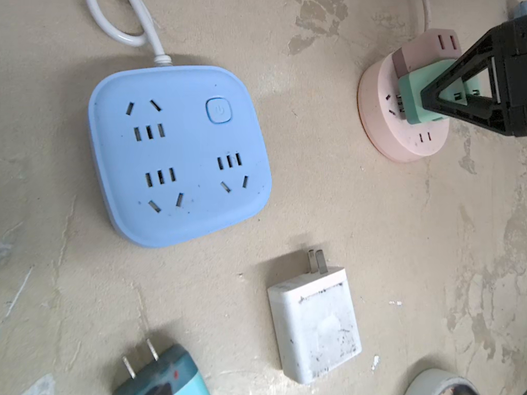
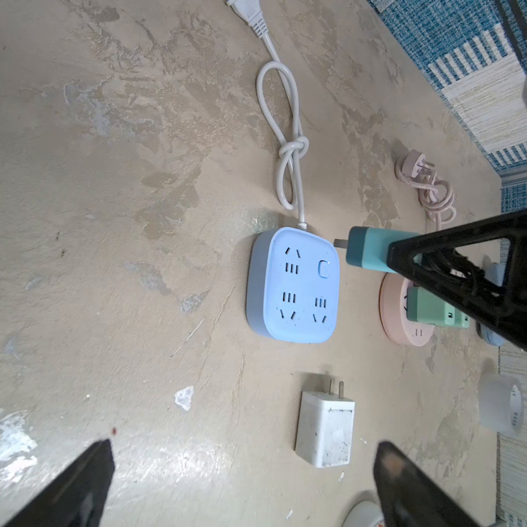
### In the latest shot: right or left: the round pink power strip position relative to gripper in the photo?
right

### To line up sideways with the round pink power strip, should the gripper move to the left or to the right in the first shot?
right

